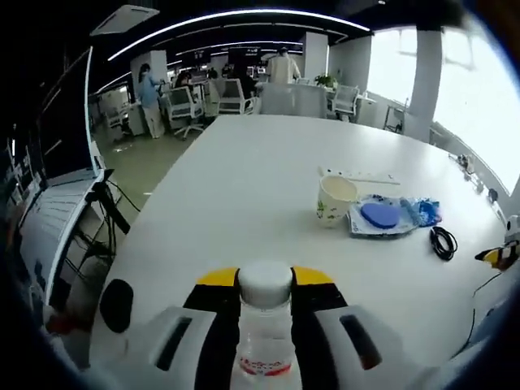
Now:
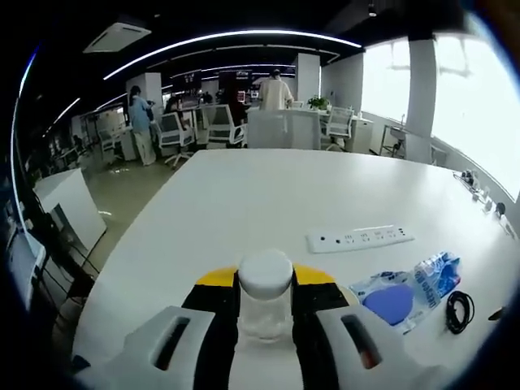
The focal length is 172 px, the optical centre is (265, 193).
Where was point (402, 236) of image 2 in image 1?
[389, 179]
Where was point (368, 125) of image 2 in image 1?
[372, 105]
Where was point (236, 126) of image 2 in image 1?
[245, 99]
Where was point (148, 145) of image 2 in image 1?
[157, 118]
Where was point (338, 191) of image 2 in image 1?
[340, 146]
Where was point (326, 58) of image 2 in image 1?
[334, 38]
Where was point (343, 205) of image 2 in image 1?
[343, 155]
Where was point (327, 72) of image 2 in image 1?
[334, 52]
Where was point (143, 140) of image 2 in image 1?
[152, 114]
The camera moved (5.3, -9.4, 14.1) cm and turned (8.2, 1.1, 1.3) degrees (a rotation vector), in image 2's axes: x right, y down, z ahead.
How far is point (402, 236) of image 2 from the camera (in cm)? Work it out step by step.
Match in image 1: (389, 179)
Lens distortion: too large to triangulate
Depth by eye ≈ 31.6 cm
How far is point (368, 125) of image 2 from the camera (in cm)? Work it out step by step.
Match in image 1: (372, 105)
Lens distortion: too large to triangulate
Depth by eye ≈ 266.9 cm
